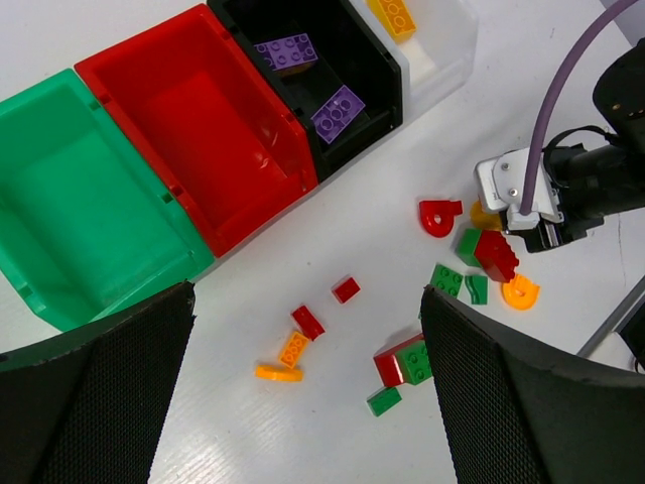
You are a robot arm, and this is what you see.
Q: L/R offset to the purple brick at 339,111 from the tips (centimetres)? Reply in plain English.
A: For the fingers to line up with the purple brick at 339,111, the hand should shift 2.1 cm right.
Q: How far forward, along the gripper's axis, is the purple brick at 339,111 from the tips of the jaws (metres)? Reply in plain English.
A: Along the gripper's pointing direction, the purple brick at 339,111 lies ahead of the fingertips by 0.286 m.
